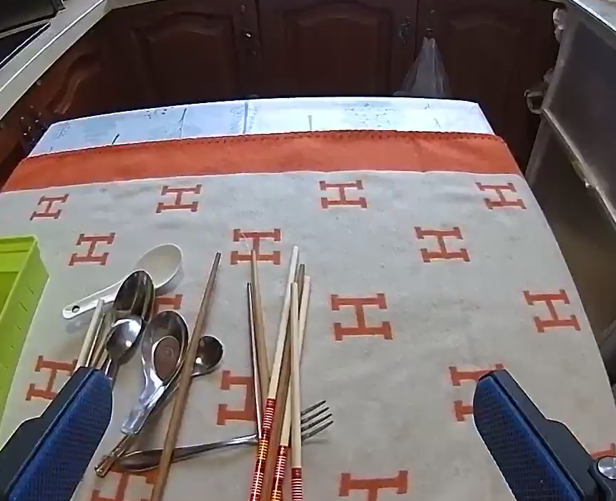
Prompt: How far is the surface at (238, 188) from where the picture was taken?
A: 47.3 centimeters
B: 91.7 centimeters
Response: A

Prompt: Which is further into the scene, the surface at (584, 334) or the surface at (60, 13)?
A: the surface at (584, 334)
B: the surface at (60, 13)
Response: B

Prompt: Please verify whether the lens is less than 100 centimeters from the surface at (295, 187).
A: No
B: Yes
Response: B

